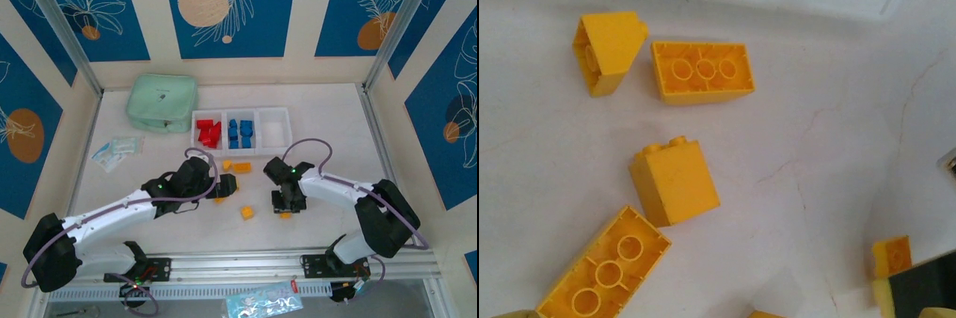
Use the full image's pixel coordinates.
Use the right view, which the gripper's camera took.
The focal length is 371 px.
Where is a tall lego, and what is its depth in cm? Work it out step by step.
Position in the image: (674, 182)
Edge pixels: (638, 194), (707, 168)
Size in the image = sqrt((707 - 638)^2 + (194 - 168)^2) = 74 px
Real size: about 4.1 cm
Depth = focal length * real size / size in the image = 371 * 4.1 / 74 = 20.6 cm
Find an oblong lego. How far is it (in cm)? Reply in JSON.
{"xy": [605, 278], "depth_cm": 18.0}
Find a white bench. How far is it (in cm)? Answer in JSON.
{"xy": [826, 136], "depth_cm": 29.6}
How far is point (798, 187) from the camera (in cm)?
27.4
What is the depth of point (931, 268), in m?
0.22
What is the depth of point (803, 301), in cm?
26.3
